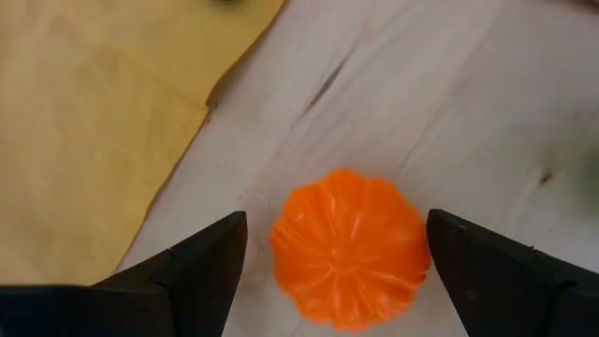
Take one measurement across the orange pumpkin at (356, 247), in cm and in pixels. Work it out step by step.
Physical size ≈ 5.0 cm
Opposite edges: (278, 285), (421, 217)
Size in the image = √((421 − 278)² + (285 − 217)²) = 158 px
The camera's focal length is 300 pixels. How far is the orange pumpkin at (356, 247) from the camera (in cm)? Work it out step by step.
Distance from the camera = focal length × physical size ÷ size in the image = 300 × 5.0 ÷ 158 = 9.5 cm
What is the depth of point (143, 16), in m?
0.135
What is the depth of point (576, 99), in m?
0.103
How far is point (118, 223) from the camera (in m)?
0.134
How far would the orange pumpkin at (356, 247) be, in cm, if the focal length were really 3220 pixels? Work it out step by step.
Distance from the camera = focal length × physical size ÷ size in the image = 3220 × 5.0 ÷ 158 = 101.9 cm
